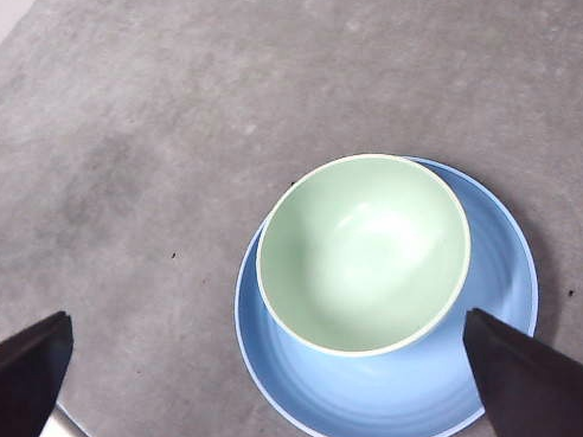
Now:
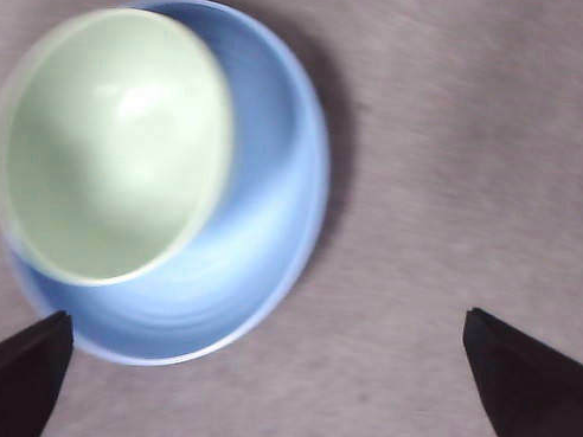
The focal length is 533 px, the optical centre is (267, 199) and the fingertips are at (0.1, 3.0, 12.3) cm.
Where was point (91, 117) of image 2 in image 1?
[330, 225]
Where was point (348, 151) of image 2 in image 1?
[550, 326]
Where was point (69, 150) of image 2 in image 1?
[305, 244]
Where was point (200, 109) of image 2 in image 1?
[432, 244]
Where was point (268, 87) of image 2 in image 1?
[488, 247]
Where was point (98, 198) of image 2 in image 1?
[317, 286]
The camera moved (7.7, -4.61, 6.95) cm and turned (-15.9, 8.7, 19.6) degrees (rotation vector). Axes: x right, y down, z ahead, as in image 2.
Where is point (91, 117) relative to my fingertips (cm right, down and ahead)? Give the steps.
Same point in image 1: (330, 225)
Lens distortion: small
Corrected for the turn = (330, 225) rotated by (15.9, -8.7, -19.6) degrees = (230, 68)
Shift in x = 230 - 91 = 139 px
Pixels from centre = 230 - 267 = -37 px
Depth = (focal length * move right - pixels from centre * move ahead) / shift = (533 * 7.7 - (-37) * 6.95) / 139 = (4104.1 - (-257.15)) / 139 = 4361.25 / 139 = 31.4 cm
Right of the camera = (x - centre x) * depth / focal length = (91 - 267) * 31.4 / 533 = -10.4 cm
Down from the camera = (y - centre y) * depth / focal length = (117 - 199) * 31.4 / 533 = -4.8 cm
Offset = (right, down, depth) - fingertips = (-10.4, -4.8, 31.4) - (0.1, 3.0, 12.3) = (-10.5, -7.8, 19.1) cm
Between the fingers? no
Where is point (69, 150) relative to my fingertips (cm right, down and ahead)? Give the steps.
Same point in image 1: (305, 244)
Lens distortion: small
Corrected for the turn = (305, 244) rotated by (15.9, -8.7, -19.6) degrees = (212, 96)
Shift in x = 212 - 69 = 143 px
Pixels from centre = 212 - 267 = -55 px
Depth = (focal length * move right - pixels from centre * move ahead) / shift = (533 * 7.7 - (-55) * 6.95) / 143 = (4104.1 - (-382.25)) / 143 = 4486.35 / 143 = 31.4 cm
Right of the camera = (x - centre x) * depth / focal length = (69 - 267) * 31.4 / 533 = -11.7 cm
Down from the camera = (y - centre y) * depth / focal length = (150 - 199) * 31.4 / 533 = -2.9 cm
Offset = (right, down, depth) - fingertips = (-11.7, -2.9, 31.4) - (0.1, 3.0, 12.3) = (-11.8, -5.9, 19.1) cm
Between the fingers? no
